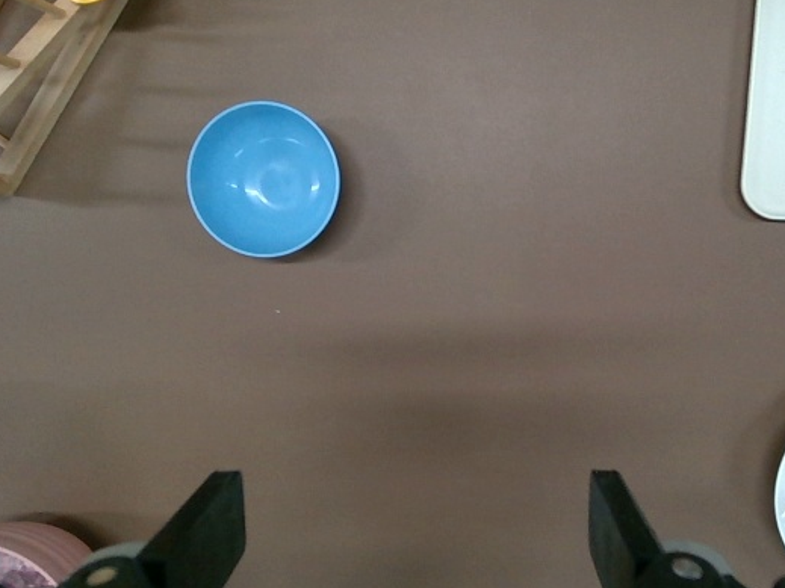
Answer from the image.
Would the glossy blue bowl at (263, 171) sit on the left once the photo is rotated through 180 degrees? Return JSON.
Answer:
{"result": "no"}
Which way should the glossy blue bowl at (263, 171) be pushed to move it toward the nearest side edge of the photo, right or left? Return JSON.
Answer:
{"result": "left"}
